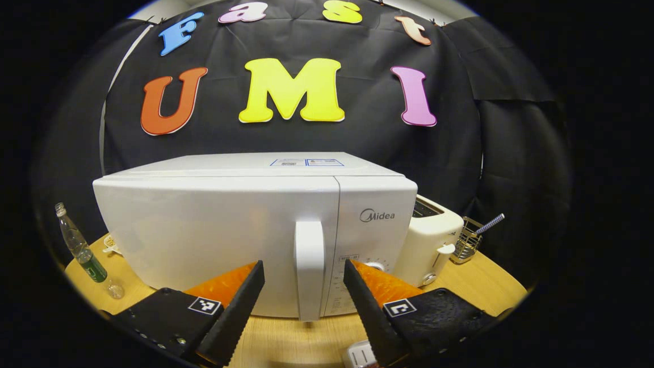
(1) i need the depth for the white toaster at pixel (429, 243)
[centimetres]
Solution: 21.2
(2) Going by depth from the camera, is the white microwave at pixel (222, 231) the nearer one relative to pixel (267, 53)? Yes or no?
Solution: yes
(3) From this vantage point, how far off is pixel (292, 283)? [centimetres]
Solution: 15.0
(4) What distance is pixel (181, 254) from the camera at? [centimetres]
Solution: 12.2
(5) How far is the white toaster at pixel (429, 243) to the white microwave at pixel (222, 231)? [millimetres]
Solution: 249
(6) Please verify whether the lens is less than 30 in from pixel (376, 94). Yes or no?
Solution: yes
